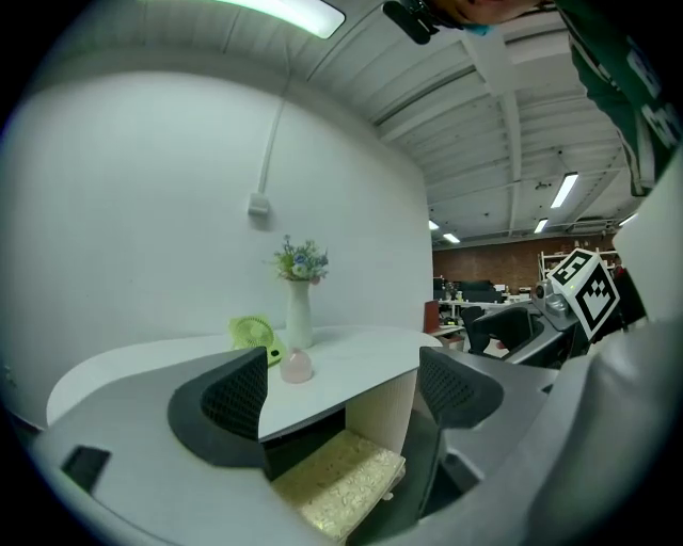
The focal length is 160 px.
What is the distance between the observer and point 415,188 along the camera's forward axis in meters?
1.772

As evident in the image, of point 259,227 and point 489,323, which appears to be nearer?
point 489,323

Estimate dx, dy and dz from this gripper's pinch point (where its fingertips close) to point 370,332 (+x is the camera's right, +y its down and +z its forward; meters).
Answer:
(0.111, 0.224, 0.589)

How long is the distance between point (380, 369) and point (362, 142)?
1592mm

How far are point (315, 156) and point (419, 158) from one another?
5.641 feet

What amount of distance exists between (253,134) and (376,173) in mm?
989

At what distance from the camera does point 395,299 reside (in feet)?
4.426

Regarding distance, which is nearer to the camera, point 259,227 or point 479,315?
point 259,227

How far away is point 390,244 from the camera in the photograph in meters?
1.324

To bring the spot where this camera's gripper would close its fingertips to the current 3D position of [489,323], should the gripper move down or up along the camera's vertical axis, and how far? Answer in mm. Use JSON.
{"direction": "down", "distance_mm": 35}

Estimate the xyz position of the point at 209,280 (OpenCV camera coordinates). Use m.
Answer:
(-0.553, 0.040, 0.546)

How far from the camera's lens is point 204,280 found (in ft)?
1.746

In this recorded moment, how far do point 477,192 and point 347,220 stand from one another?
306.9cm

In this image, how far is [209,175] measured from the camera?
52.6cm

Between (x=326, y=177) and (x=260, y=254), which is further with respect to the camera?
(x=326, y=177)

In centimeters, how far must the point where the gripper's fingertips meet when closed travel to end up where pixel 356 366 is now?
35.9

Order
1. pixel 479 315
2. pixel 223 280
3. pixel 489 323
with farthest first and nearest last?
pixel 479 315, pixel 223 280, pixel 489 323

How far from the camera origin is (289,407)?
9.25 inches

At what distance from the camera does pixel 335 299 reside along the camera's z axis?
94.5 centimetres

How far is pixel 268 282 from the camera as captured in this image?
2.318ft

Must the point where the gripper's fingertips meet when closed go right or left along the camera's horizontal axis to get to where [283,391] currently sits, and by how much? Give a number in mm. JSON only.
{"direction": "left", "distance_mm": 137}

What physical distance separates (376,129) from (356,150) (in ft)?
1.925

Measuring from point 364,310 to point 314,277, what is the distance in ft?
2.204

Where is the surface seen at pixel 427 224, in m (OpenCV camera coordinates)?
(1.068, -0.606, 1.904)

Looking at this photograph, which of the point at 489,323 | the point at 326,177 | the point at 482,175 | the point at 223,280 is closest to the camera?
the point at 489,323

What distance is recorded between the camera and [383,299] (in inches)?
48.89

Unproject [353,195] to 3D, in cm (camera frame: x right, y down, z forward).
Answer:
(6.4, -53.5, 107.3)
